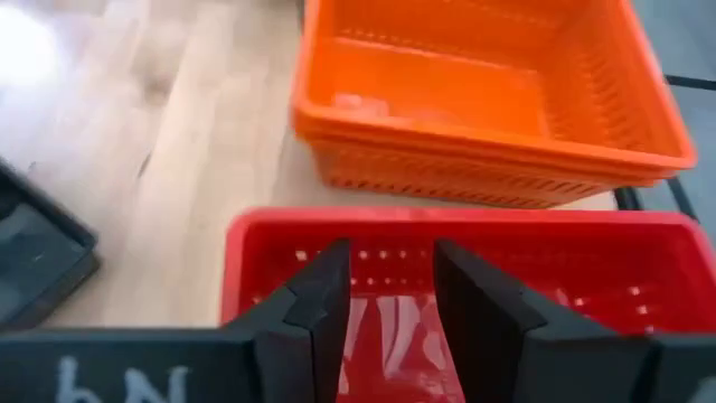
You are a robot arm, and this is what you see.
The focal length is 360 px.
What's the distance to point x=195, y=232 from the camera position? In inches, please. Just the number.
12.2
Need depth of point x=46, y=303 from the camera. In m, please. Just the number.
0.254
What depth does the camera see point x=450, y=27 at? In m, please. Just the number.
0.214
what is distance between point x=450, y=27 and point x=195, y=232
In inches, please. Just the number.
9.9
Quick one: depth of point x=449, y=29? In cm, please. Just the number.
21.5
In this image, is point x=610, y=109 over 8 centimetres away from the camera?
Yes
